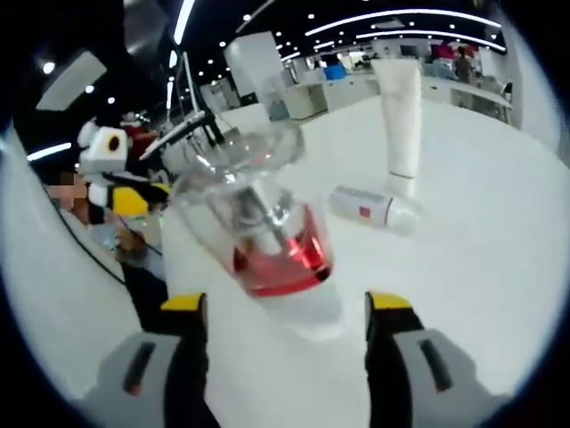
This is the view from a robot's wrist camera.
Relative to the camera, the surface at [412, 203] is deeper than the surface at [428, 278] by 8 cm.
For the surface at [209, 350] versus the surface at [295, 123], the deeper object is the surface at [295, 123].
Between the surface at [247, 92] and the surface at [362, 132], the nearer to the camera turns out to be the surface at [362, 132].
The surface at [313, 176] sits 34 cm from the camera.
